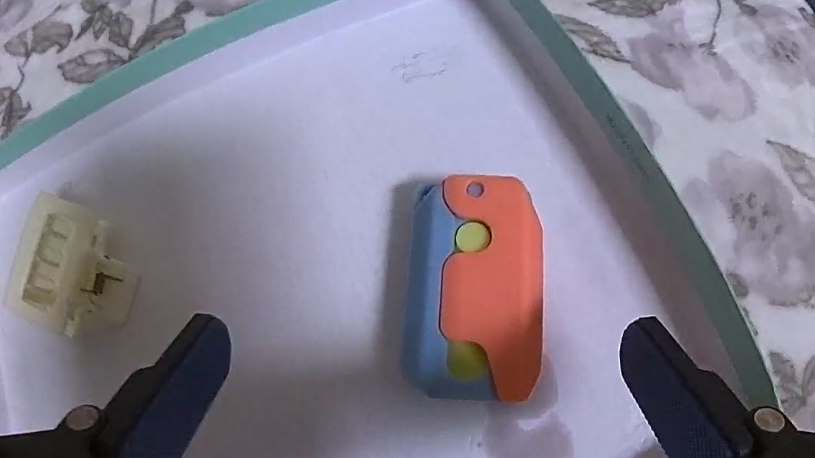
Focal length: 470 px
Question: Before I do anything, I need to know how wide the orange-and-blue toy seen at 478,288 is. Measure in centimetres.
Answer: Maybe 4.1 centimetres.

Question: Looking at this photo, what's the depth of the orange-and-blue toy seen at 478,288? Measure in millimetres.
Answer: Around 135 millimetres.

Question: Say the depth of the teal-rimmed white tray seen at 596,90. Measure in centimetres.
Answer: It's roughly 15.8 centimetres from the lens.

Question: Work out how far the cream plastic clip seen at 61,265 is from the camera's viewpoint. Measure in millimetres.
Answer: About 138 millimetres.

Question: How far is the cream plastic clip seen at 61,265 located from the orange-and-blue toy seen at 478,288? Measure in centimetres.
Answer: Estimated: 15.3 centimetres.

